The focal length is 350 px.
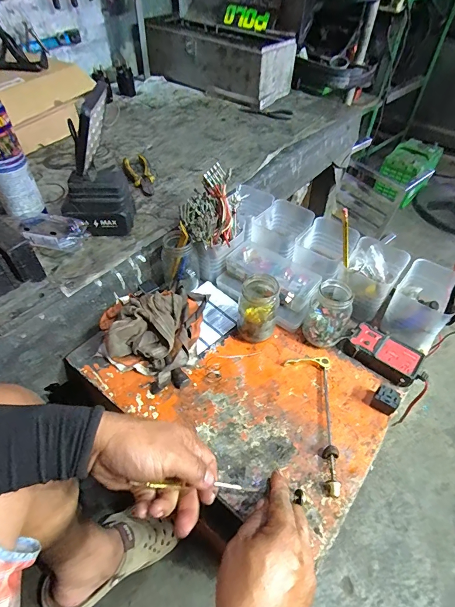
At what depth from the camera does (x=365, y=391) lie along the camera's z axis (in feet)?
1.691

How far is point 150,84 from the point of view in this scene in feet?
3.697

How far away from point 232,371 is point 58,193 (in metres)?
0.519

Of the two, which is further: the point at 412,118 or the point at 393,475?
the point at 412,118

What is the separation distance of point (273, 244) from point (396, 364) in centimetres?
28.4

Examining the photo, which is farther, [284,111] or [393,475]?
[284,111]

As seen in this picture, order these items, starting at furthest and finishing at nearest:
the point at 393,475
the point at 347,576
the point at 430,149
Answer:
the point at 430,149
the point at 393,475
the point at 347,576

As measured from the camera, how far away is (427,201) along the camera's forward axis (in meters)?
1.659

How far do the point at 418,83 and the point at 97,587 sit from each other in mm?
2322

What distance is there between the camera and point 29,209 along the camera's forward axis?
0.619m

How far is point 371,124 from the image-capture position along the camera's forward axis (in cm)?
162.8

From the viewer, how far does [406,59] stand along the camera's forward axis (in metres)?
1.813

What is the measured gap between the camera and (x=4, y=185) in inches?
22.67

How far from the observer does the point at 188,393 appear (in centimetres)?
51.2

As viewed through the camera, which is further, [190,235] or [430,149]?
[430,149]

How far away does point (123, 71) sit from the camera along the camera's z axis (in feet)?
3.354

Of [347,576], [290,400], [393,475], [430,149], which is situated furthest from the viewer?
[430,149]

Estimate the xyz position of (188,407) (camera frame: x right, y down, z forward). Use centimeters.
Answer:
(-5.5, 14.8, 49.6)

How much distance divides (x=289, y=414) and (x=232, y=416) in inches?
3.14

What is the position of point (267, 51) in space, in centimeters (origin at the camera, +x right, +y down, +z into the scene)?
(11.0, -68.9, 95.8)

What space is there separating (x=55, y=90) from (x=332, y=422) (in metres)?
0.845

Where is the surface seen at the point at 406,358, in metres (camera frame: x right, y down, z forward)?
(0.271, 0.084, 0.530)

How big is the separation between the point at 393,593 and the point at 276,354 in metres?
0.616
